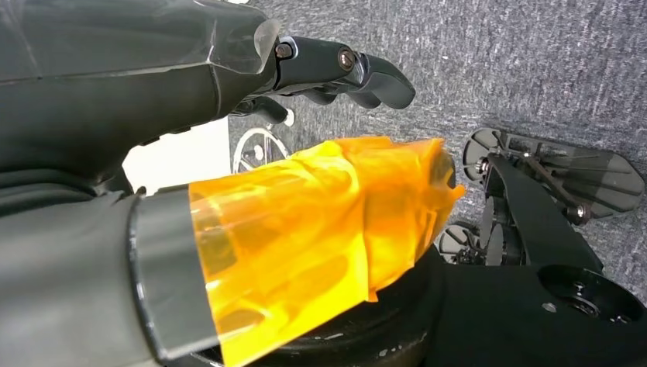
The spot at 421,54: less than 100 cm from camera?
yes

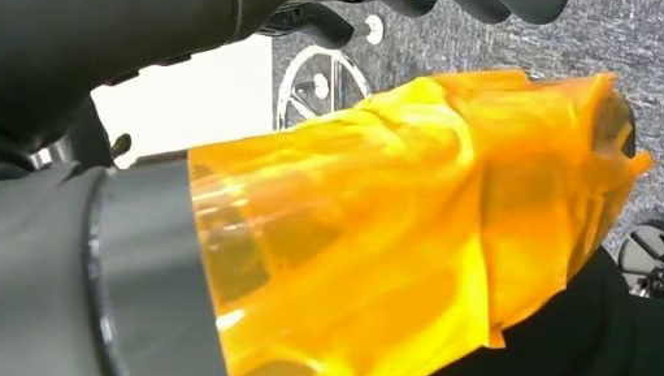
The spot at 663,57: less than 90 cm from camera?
yes

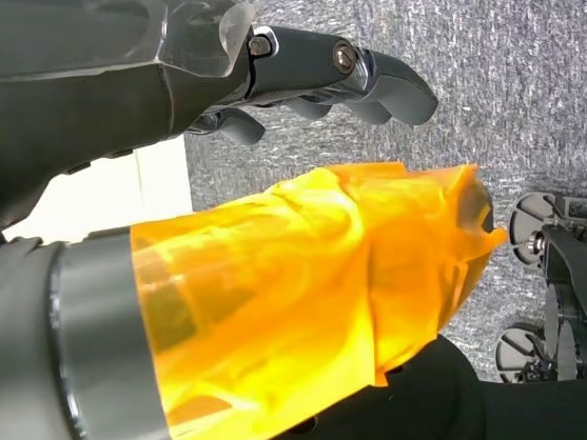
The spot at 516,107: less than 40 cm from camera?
no

